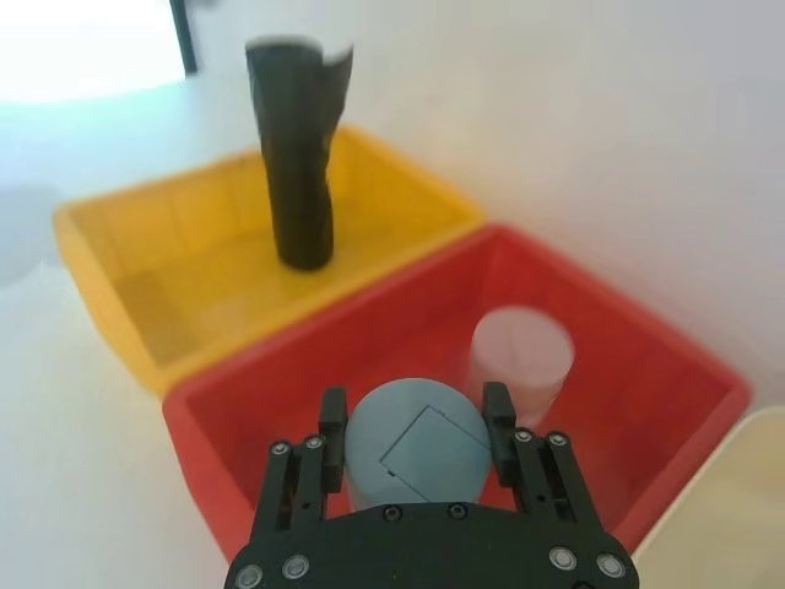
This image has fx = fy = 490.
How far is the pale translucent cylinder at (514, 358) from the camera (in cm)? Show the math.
Physical size ~ 4.8 cm
Endpoints: (472, 335), (562, 385)
Size in the image = sqrt((562 - 472)**2 + (385 - 335)**2) = 103 px
Depth = focal length * physical size / size in the image = 490 * 4.8 / 103 = 22.8 cm
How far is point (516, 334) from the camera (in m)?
0.245
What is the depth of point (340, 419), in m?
0.158
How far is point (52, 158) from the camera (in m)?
0.485
